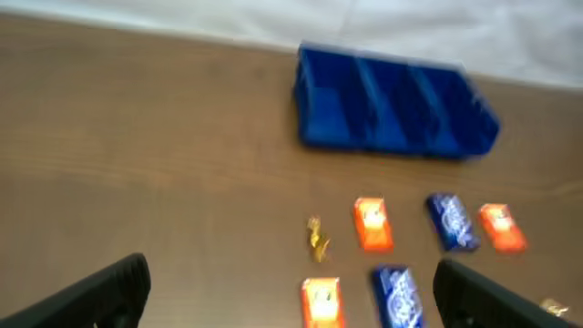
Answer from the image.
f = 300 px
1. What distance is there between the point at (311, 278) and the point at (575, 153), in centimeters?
59.7 cm
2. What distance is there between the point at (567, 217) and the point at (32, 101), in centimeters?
78.4 cm
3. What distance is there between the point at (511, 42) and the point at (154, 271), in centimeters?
78.6 cm
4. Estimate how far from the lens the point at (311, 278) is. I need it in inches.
12.3 in
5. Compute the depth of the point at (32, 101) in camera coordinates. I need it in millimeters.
393 mm
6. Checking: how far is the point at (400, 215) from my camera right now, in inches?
15.2 in
